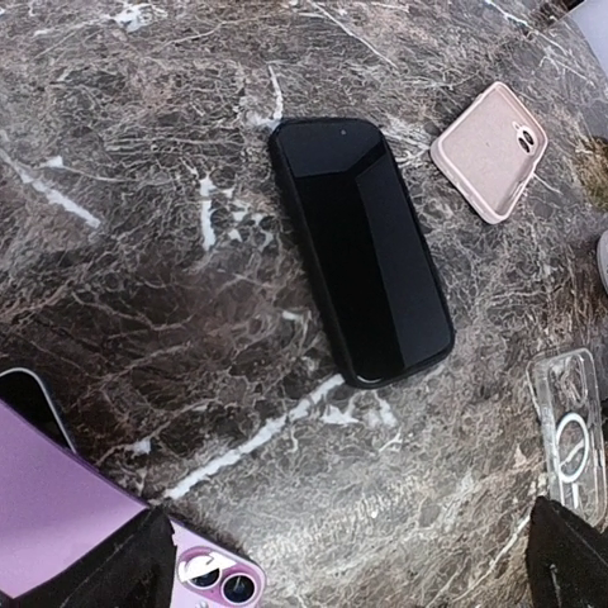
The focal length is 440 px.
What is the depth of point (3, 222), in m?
0.15
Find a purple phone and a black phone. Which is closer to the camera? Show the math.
Purple phone: at (29, 507), depth ≈ 12.4 cm
Black phone: at (379, 294), depth ≈ 22.7 cm
Depths: 12.4 < 22.7
Closer: purple phone
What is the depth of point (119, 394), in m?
0.17
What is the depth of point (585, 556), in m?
0.06
